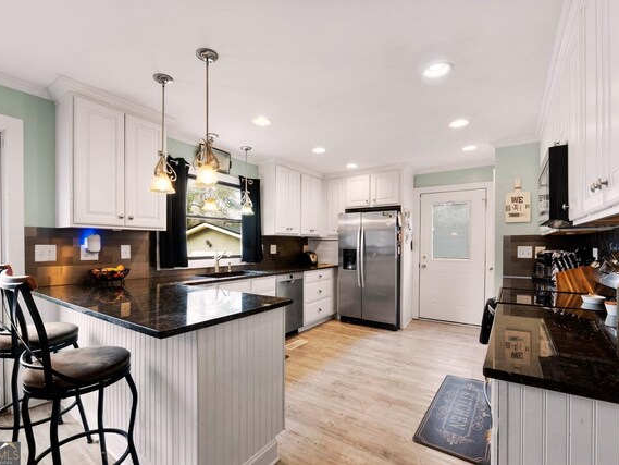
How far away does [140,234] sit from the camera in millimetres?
2837

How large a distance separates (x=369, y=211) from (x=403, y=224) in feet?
1.74

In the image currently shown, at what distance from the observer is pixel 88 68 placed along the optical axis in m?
1.91

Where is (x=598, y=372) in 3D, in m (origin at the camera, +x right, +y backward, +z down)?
(0.78, -0.86, 0.38)

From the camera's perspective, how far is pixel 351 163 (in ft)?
14.4

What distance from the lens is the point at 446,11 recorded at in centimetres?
148

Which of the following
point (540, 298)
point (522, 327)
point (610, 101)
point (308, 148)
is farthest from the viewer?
point (308, 148)

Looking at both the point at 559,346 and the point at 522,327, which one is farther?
the point at 522,327

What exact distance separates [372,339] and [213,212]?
98.9 inches

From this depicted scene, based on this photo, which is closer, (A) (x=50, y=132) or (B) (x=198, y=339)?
(B) (x=198, y=339)

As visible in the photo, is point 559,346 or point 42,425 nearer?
point 559,346

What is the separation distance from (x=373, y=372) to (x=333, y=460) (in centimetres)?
122

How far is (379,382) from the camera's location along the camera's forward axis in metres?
2.69

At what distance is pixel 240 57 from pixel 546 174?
6.55ft

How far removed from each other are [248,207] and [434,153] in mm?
2426

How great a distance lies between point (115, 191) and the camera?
2.35 meters

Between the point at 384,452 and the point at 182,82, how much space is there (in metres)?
2.69

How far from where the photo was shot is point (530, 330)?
50.9 inches

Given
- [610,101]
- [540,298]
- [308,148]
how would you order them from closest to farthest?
[610,101] → [540,298] → [308,148]

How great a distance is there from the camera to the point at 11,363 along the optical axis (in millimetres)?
2084

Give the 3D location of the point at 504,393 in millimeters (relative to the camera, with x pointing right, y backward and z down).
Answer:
(550, -889, 456)

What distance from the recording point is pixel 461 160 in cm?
423

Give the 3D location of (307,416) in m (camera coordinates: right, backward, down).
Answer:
(-0.02, -2.17, 1.30)
